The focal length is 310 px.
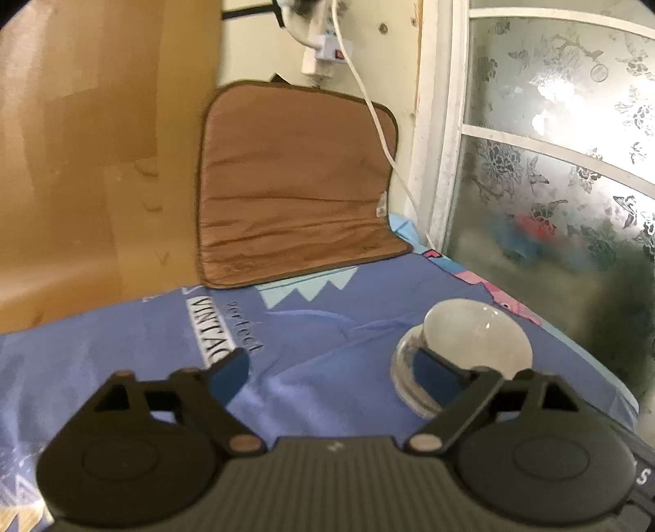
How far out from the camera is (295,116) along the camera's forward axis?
42.8 cm

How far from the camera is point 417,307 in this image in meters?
0.377

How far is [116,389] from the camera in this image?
0.233ft

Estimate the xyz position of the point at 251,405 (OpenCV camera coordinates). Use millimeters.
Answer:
(-70, 104, 232)

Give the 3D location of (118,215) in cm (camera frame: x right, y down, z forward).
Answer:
(-32.4, -9.7, 36.3)

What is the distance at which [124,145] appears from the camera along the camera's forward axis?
323 millimetres

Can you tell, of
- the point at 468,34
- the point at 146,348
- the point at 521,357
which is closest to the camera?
the point at 521,357

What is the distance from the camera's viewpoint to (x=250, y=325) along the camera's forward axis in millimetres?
331

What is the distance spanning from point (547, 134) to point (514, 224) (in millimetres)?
192

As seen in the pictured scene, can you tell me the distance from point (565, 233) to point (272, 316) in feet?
1.632

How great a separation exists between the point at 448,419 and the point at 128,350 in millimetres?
333

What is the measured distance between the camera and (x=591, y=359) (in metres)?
0.286

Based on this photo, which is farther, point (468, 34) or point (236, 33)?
point (468, 34)

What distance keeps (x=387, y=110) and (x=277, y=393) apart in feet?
1.737

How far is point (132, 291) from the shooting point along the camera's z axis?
1.277 ft

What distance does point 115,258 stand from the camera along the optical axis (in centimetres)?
38.0

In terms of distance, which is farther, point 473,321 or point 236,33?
point 236,33
